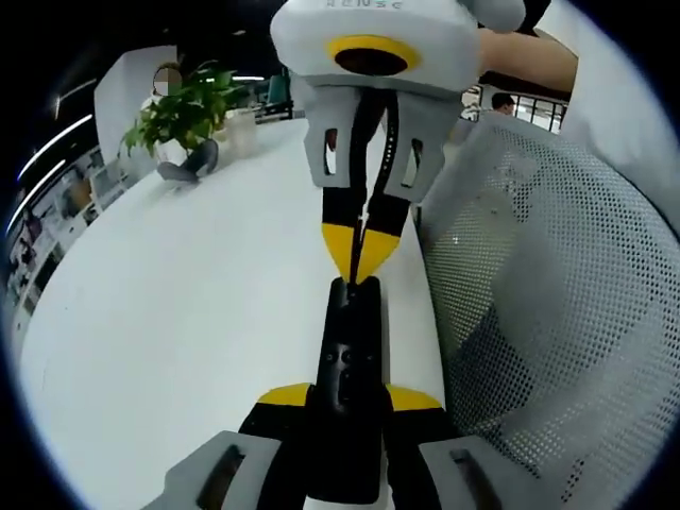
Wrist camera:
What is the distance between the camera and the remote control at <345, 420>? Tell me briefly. The remote control at <345, 420> lies at roughly 9.0 centimetres from the camera.
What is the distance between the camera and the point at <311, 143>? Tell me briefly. The point at <311, 143> lies at roughly 10.3 centimetres from the camera.
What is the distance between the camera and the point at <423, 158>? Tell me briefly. The point at <423, 158> lies at roughly 9.7 centimetres from the camera.
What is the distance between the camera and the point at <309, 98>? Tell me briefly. The point at <309, 98> lies at roughly 8.7 centimetres from the camera.
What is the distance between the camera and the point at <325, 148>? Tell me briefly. The point at <325, 148> lies at roughly 10.4 centimetres from the camera.
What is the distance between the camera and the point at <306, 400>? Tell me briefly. The point at <306, 400> lies at roughly 8.7 centimetres from the camera.
